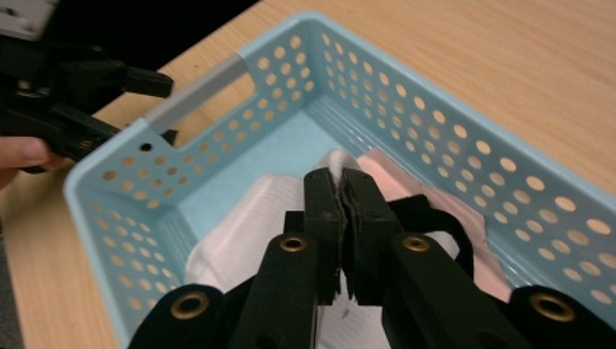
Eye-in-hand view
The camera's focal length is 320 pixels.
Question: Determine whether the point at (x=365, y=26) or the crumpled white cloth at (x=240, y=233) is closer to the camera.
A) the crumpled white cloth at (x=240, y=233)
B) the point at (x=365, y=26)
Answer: A

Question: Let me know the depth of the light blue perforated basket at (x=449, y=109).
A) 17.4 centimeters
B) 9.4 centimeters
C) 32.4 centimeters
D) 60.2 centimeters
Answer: A

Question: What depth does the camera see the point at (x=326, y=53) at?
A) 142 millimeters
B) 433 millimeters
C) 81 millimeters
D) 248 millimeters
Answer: D

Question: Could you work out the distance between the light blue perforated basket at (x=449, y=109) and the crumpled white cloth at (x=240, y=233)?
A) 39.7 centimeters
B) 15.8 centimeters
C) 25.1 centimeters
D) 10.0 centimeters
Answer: B

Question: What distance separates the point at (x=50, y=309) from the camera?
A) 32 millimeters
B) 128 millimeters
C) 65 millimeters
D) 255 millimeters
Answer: D

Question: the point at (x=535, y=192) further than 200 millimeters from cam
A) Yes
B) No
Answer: B

